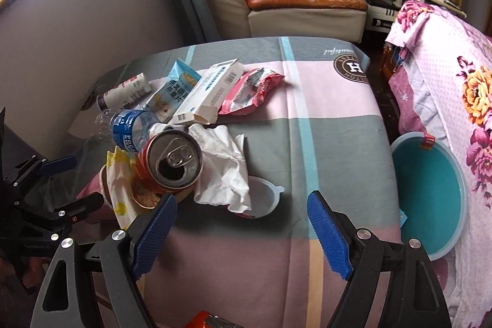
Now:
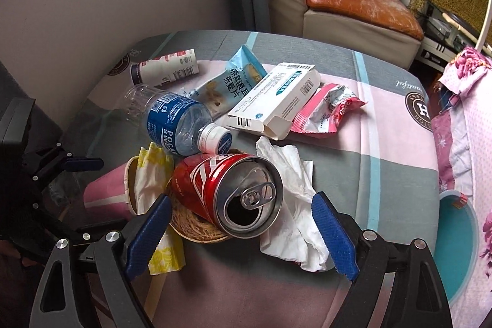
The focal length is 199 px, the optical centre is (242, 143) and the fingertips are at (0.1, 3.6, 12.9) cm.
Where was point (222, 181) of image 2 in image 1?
[150, 151]
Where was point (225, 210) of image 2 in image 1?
[158, 170]
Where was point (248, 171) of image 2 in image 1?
[170, 141]
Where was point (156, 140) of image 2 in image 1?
[122, 147]
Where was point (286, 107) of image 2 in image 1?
[213, 97]
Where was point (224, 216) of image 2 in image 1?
[158, 175]
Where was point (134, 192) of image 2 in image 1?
[108, 185]
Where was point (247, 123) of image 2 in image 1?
[184, 117]
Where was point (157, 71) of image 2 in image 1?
[117, 97]
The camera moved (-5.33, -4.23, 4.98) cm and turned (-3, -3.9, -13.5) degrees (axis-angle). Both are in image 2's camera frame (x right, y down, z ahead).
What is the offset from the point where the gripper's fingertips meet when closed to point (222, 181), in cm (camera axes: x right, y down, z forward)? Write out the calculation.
Same point in image 1: (150, 151)
Lens distortion: small
With the camera's turn undone = (150, 151) rotated by (3, 3.9, 13.5) degrees = (168, 121)
Shift in y = 121 - 181 = -60 px
Pixels from centre = 121 - 143 = -22 px
Depth = (focal length · move down - pixels from centre · move ahead) / shift = (199 · (-4.23) - (-22) · 4.98) / (-60) = (-841.77 - (-109.56)) / (-60) = -732.21 / (-60) = 12.2 cm
Right of the camera = (x - centre x) · depth / focal length = (222 - 242) · 12.2 / 199 = -1.2 cm
Down from the camera = (y - centre y) · depth / focal length = (181 - 143) · 12.2 / 199 = 2.3 cm
Offset = (right, down, depth) - fingertips = (-1.2, 2.3, 12.2) - (0.1, 3.6, 12.9) = (-1.3, -1.3, -0.7) cm
Between the fingers? maybe
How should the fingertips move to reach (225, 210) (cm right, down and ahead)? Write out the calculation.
Same point in image 1: (158, 170)
Lens distortion: small
With the camera's turn undone = (158, 170) rotated by (3, 3.9, 13.5) degrees = (171, 141)
Shift in y = 141 - 210 = -69 px
Pixels from centre = 141 - 143 = -2 px
Depth = (focal length · move down - pixels from centre · move ahead) / shift = (199 · (-4.23) - (-2) · 4.98) / (-69) = (-841.77 - (-9.96)) / (-69) = -831.81 / (-69) = 12.1 cm
Right of the camera ≈ -1.0 cm
Down from the camera ≈ 4.3 cm
Offset = (right, down, depth) - fingertips = (-1.0, 4.3, 12.1) - (0.1, 3.6, 12.9) = (-1.1, 0.7, -0.8) cm
Between the fingers? yes
